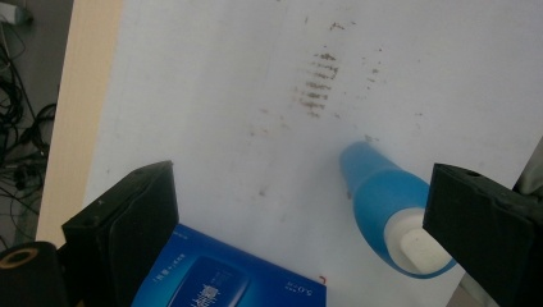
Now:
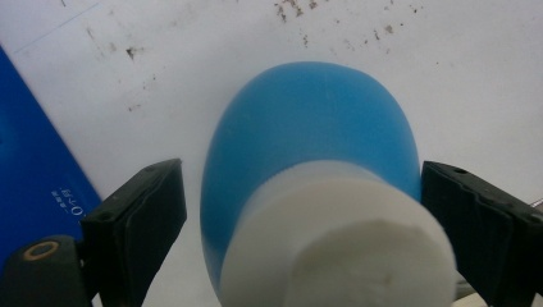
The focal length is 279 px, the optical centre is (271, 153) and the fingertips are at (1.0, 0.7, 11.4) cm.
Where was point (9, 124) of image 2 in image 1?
[245, 268]
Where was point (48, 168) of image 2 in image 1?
[273, 277]
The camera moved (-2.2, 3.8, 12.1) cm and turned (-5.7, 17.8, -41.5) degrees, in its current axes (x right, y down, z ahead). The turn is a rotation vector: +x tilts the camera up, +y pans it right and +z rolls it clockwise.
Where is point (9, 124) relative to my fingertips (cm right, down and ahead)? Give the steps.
Same point in image 1: (245, 268)
Lens distortion: small
Without the rotation = (245, 268) rotated by (5.7, -17.8, 41.5) degrees = (92, 169)
Shift in x = 92 - 9 = 83 px
Pixels from centre = 92 - 271 = -179 px
Depth = (focal length * move right - pixels from centre * move ahead) / shift = (279 * (-2.2) - (-179) * 12.1) / 83 = (-613.8 - (-2165.9)) / 83 = 1552.1 / 83 = 18.7 cm
Right of the camera: about -17.8 cm
Down from the camera: about -2.0 cm
From the fingertips = (right, down, depth) - fingertips = (-17.8, -2.0, 18.7) - (1.0, 0.7, 11.4) = (-18.8, -2.7, 7.3) cm
Between the fingers? no
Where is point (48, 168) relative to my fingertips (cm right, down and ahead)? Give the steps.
Same point in image 1: (273, 277)
Lens distortion: small
Without the rotation = (273, 277) rotated by (5.7, -17.8, 41.5) degrees = (113, 194)
Shift in x = 113 - 48 = 65 px
Pixels from centre = 113 - 271 = -158 px
Depth = (focal length * move right - pixels from centre * move ahead) / shift = (279 * (-2.2) - (-158) * 12.1) / 65 = (-613.8 - (-1911.8)) / 65 = 1298 / 65 = 20.0 cm
Right of the camera: about -16.2 cm
Down from the camera: about 1.0 cm
From the fingertips = (right, down, depth) - fingertips = (-16.2, 1.0, 20.0) - (1.0, 0.7, 11.4) = (-17.2, 0.3, 8.6) cm
Between the fingers? no
